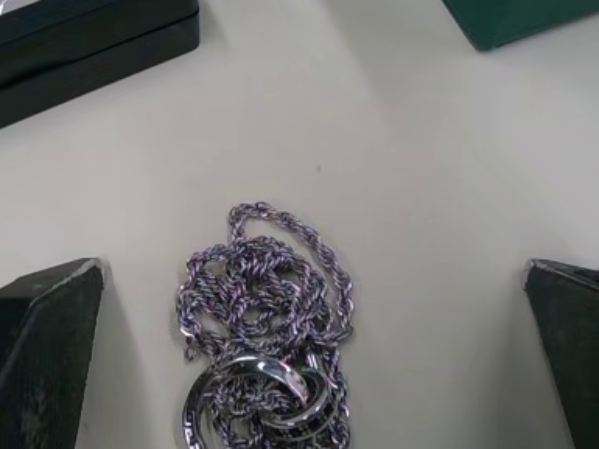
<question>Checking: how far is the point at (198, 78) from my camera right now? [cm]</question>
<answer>12.2</answer>
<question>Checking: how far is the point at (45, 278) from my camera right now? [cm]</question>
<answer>8.3</answer>
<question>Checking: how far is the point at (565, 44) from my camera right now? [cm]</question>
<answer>12.9</answer>
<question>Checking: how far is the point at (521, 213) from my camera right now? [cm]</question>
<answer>11.3</answer>
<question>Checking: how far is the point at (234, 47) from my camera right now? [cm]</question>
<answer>12.5</answer>
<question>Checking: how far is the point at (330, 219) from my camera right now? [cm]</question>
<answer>11.2</answer>
